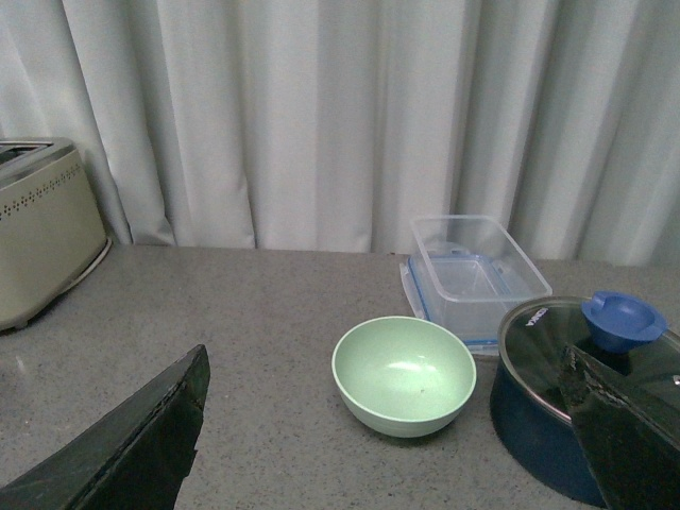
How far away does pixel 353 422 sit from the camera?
0.404 metres

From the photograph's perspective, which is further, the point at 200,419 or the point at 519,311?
the point at 519,311

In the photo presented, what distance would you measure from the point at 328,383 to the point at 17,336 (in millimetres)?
394

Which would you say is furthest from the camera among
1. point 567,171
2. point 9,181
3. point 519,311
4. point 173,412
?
point 567,171

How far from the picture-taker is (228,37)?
0.534 m

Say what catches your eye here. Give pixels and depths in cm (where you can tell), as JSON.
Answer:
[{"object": "green bowl", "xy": [403, 375], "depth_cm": 44.2}, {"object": "clear container", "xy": [478, 279]}]

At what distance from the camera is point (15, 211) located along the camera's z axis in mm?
491

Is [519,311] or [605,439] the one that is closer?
[605,439]

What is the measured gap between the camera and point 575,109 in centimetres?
57.1

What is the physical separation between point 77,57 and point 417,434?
61.7cm

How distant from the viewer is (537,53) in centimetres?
53.1

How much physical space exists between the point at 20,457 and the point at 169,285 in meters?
0.275

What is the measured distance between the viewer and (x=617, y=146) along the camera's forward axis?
2.009ft

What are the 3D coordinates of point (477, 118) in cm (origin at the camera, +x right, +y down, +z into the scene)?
(19.6, -20.3, 60.3)

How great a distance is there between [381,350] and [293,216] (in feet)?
0.966

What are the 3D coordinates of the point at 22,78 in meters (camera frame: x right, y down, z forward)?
(-0.434, -0.249, 0.573)

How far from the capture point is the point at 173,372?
87 mm

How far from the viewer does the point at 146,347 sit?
1.629 feet
